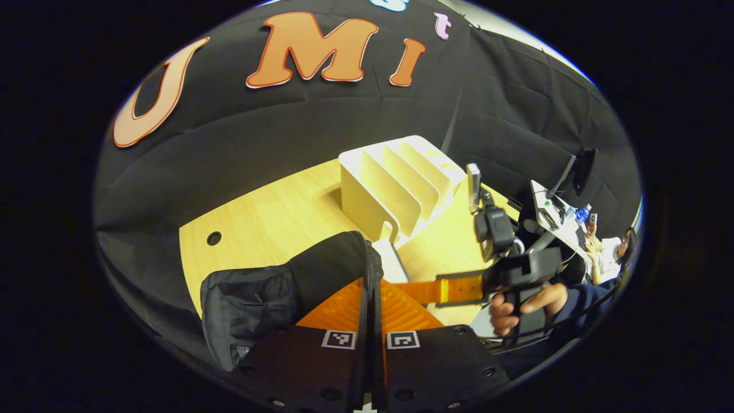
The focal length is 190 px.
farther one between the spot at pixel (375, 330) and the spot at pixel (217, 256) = spot at pixel (217, 256)
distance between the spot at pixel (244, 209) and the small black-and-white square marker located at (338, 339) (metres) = 0.565
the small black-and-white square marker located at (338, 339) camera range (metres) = 0.061
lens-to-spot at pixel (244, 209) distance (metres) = 0.484
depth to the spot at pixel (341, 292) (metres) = 0.116
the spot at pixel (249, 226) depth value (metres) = 0.443
